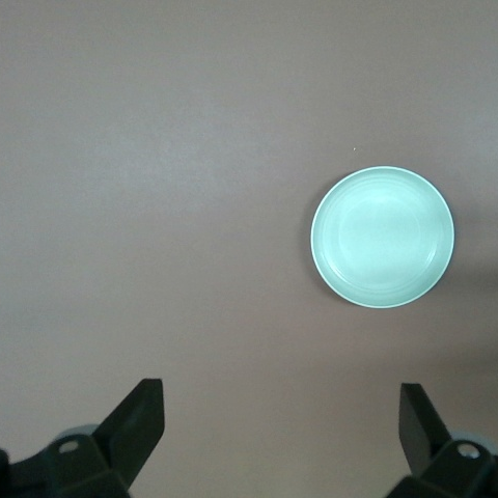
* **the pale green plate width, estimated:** 185 mm
